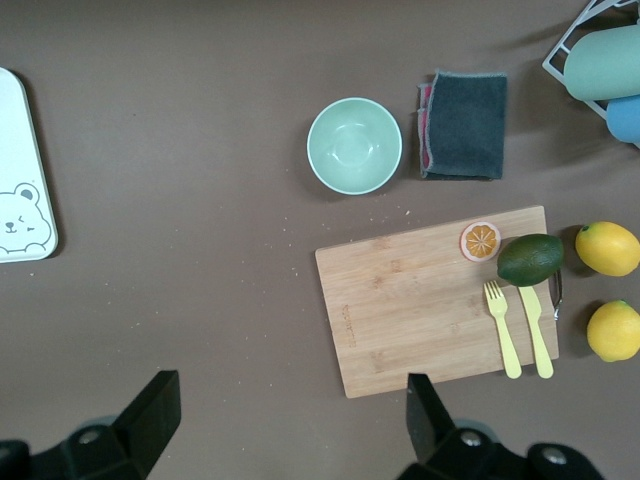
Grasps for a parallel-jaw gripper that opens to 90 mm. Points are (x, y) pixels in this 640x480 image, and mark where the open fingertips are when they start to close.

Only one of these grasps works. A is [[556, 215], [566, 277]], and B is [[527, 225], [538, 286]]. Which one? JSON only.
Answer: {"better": "B", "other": "slips"}

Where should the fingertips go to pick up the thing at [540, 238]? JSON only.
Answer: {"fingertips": [[512, 288], [538, 227]]}

